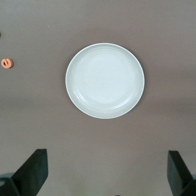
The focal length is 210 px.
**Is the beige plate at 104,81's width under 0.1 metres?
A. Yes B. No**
B

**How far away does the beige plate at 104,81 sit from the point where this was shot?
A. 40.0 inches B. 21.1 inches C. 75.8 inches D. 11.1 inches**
B

